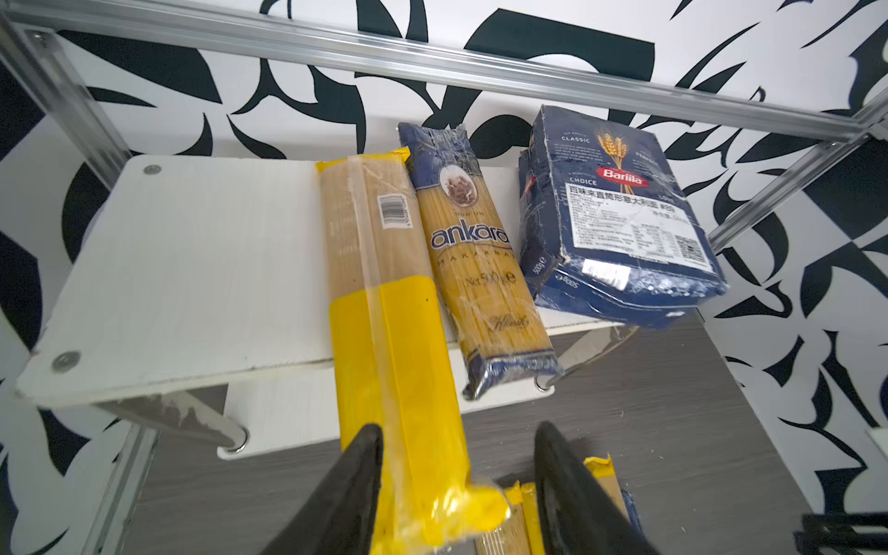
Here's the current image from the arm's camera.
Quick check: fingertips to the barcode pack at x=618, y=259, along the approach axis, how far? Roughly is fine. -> 15 centimetres
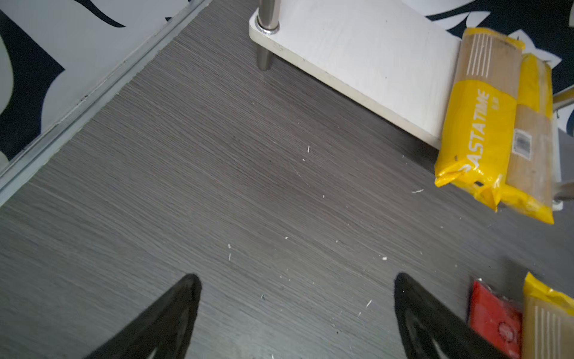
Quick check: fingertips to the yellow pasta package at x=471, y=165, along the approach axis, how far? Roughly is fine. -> 15 centimetres
